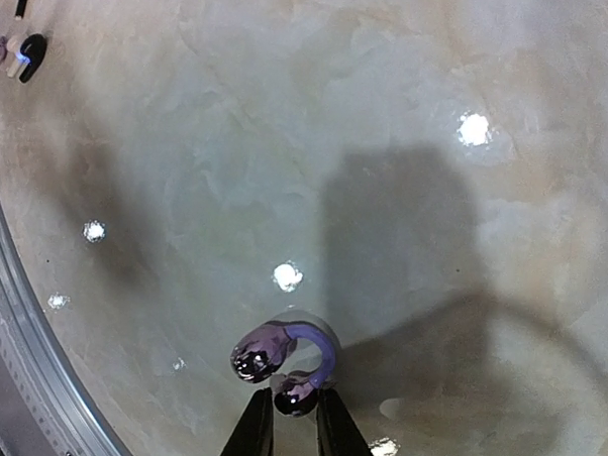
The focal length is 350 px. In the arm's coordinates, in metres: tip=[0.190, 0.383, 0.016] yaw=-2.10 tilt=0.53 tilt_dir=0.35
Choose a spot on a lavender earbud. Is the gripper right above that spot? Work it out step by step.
Lavender earbud: pixel (265, 348)
Going straight down, the gripper lands at: (294, 403)
Error right in the image ≈ -0.007 m
Error up in the image ≈ 0.020 m
Image right, in the arm's axes = (cos(yaw), sin(yaw)) = (cos(-2.10), sin(-2.10)) = (-0.505, -0.863)
Image up, in the arm's axes = (-sin(yaw), cos(yaw)) = (0.863, -0.505)
Move = error right * image right + error up * image up = -0.007 * (-0.505, -0.863) + 0.020 * (0.863, -0.505) = (0.021, -0.004) m
Goal = tip + move = (0.190, 0.383) + (0.021, -0.004) = (0.211, 0.379) m
Length of the move = sqrt(0.021^2 + (-0.004)^2) = 0.021 m
Lined up (within 0.02 m)? 0.021 >= 0.02, so no
